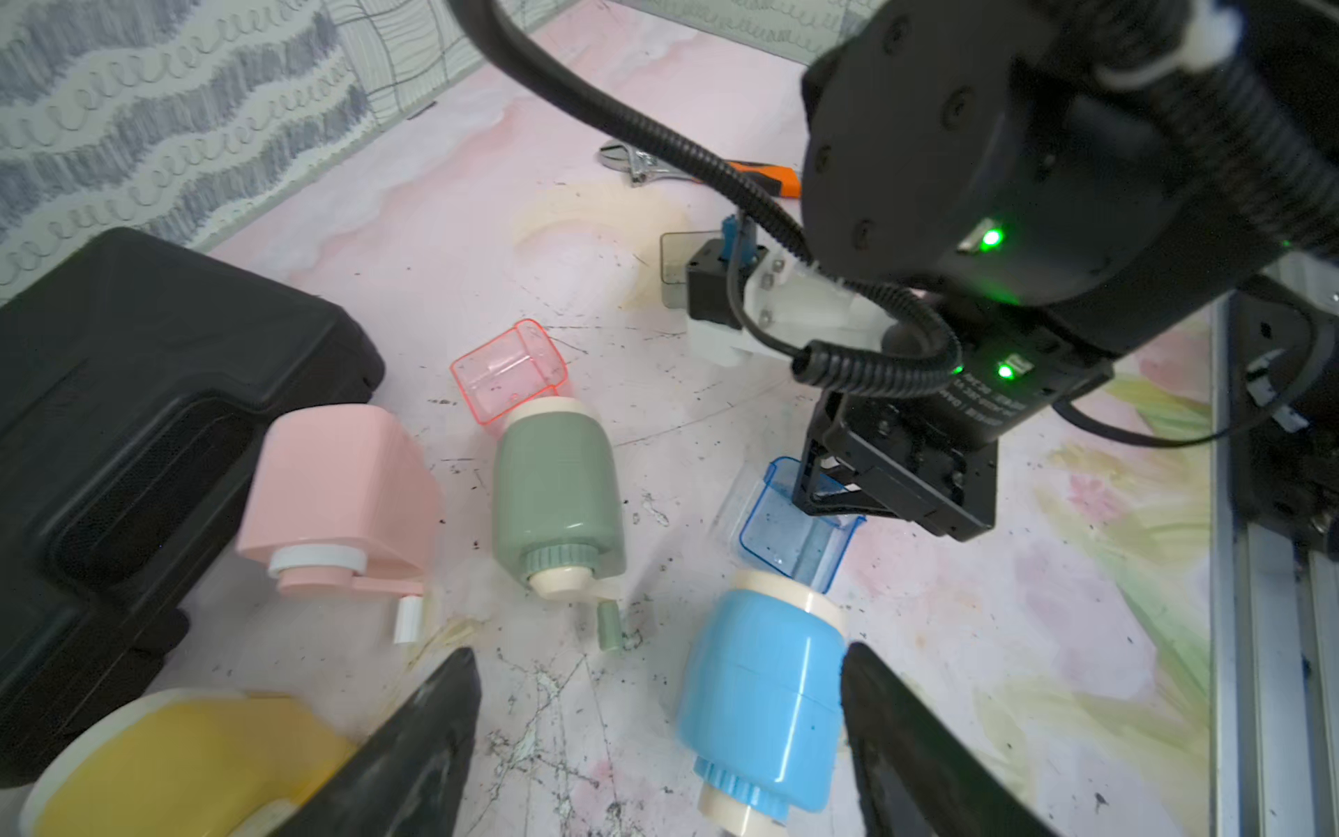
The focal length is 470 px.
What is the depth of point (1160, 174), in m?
0.093
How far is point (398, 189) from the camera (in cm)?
41.6
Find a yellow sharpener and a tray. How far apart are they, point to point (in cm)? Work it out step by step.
Yellow sharpener: at (180, 753), depth: about 15.8 cm
Tray: at (786, 535), depth: about 27.4 cm
Gap in the image plane: about 23.9 cm
Depth gap = 27.4 - 15.8 = 11.6 cm
Distance = sqrt(gap in the image plane^2 + depth gap^2) = sqrt(23.9^2 + 11.6^2) = 26.6 cm
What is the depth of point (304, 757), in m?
0.186
